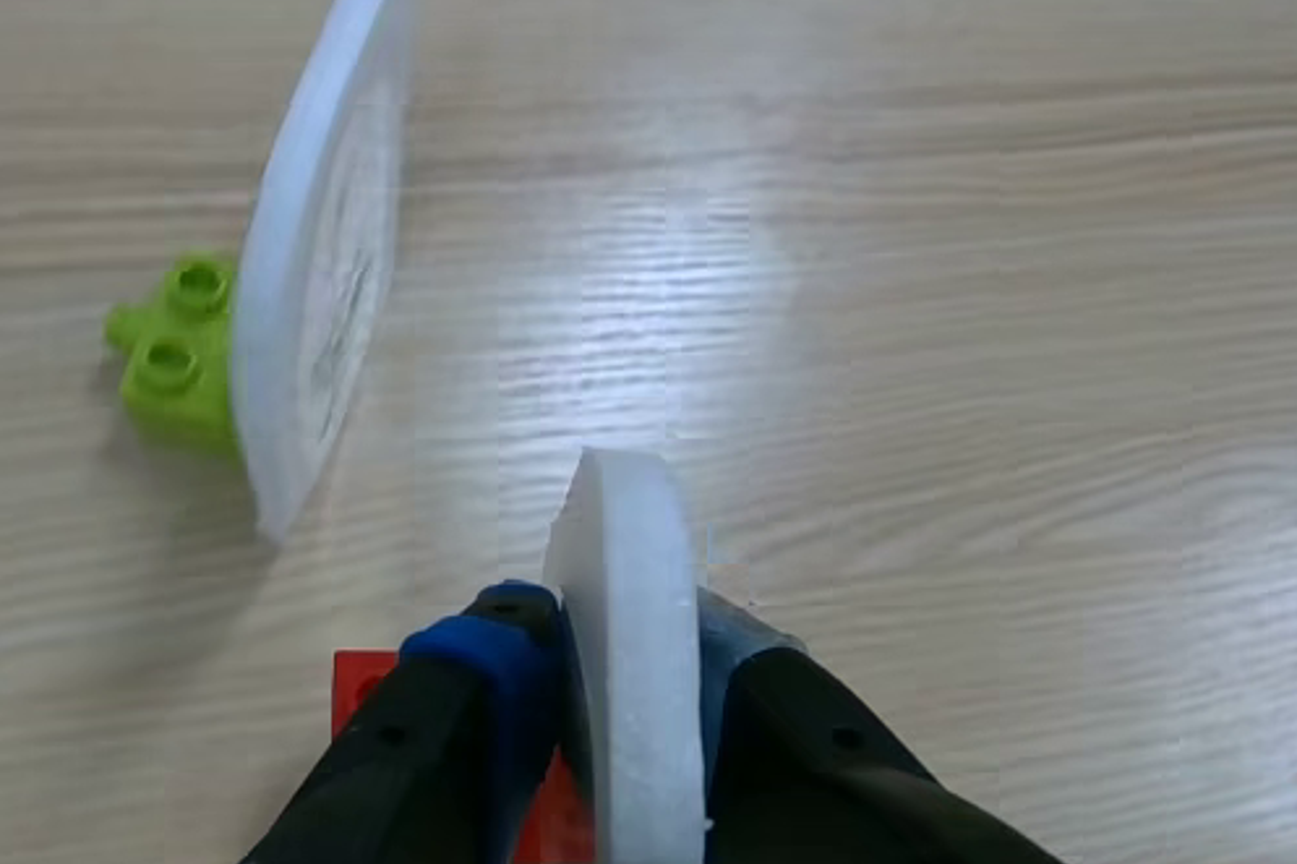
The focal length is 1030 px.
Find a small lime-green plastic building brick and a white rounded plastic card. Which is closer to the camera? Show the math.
Small lime-green plastic building brick: at (176, 335), depth ~ 19.6 cm
White rounded plastic card: at (617, 557), depth ~ 11.6 cm
Comparison: 11.6 < 19.6
Answer: white rounded plastic card
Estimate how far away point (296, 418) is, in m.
0.16
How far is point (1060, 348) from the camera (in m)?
0.25
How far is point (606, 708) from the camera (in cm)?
11.0
